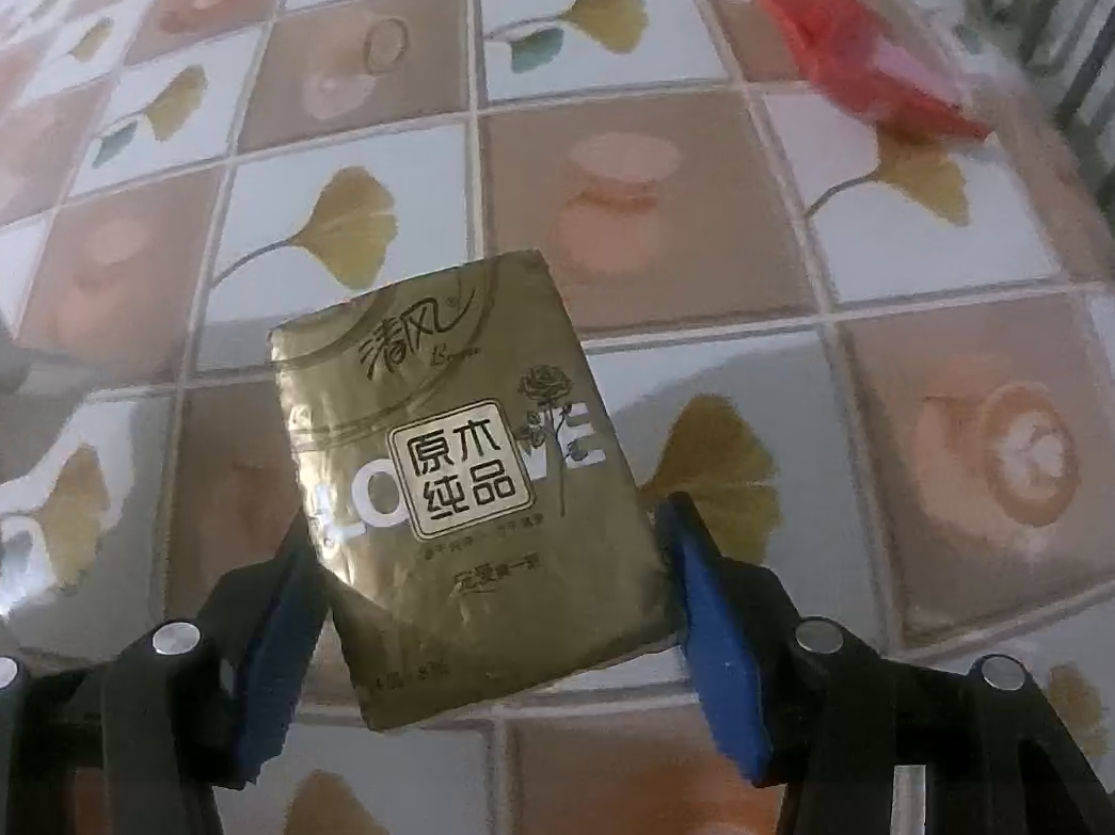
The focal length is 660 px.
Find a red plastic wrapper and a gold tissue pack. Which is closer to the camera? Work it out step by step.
Red plastic wrapper: at (845, 49), depth ≈ 20.6 cm
Gold tissue pack: at (477, 522), depth ≈ 10.5 cm
Comparison: 10.5 < 20.6
Answer: gold tissue pack
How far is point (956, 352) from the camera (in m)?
0.181
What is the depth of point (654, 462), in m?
0.183
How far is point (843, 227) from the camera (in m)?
0.206
